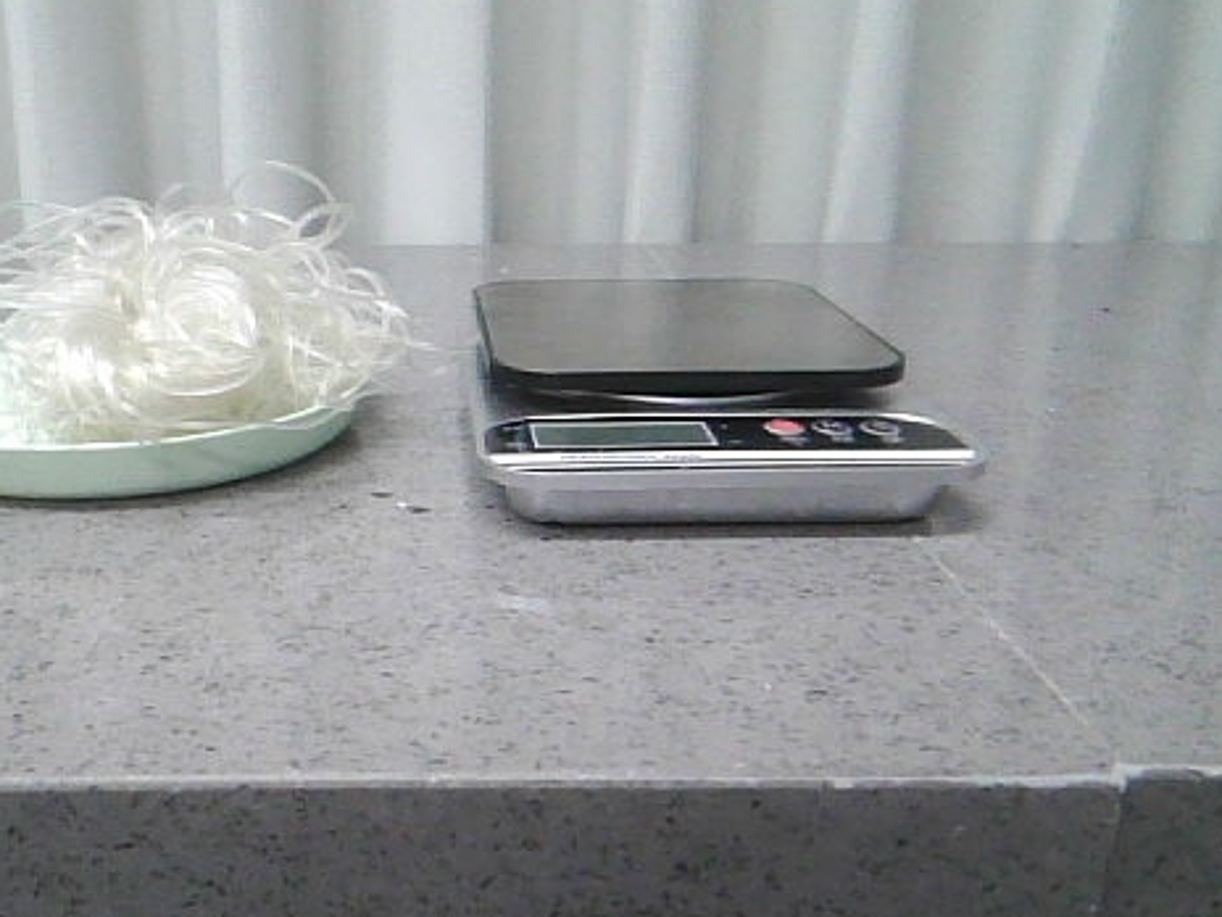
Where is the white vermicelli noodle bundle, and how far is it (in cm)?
(233, 301), 39.6 cm
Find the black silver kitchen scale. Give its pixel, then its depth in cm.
(612, 401), 42.0 cm
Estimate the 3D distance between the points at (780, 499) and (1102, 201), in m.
0.62
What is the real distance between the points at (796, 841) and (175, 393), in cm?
22.2
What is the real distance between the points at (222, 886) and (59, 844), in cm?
3.4
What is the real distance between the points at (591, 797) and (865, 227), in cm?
69.3
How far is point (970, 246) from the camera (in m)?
0.91
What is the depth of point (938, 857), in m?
0.26
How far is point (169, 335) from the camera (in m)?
0.39
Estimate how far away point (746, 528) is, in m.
0.37
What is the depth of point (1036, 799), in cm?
26.0
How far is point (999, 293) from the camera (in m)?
0.90
